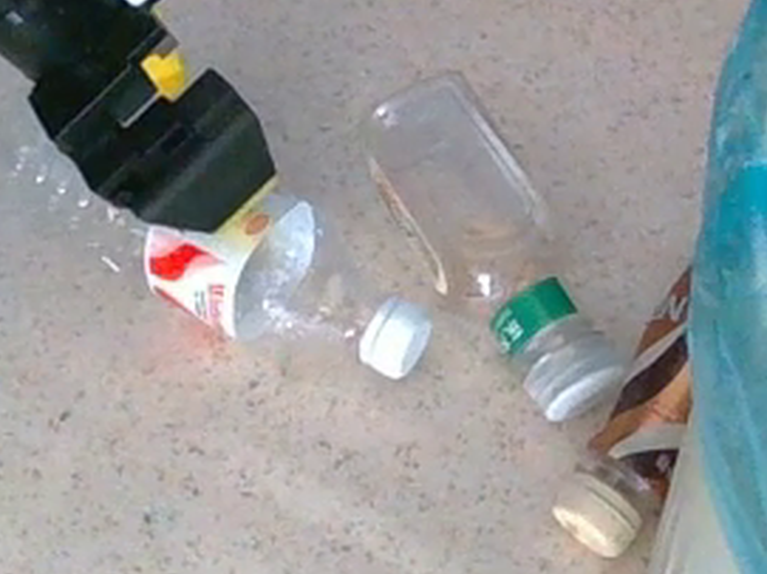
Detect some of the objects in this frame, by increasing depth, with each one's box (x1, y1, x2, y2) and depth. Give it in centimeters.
clear plastic bottle: [552, 269, 693, 557]; 43.0 cm
clear plastic bottle: [365, 74, 625, 421]; 50.6 cm

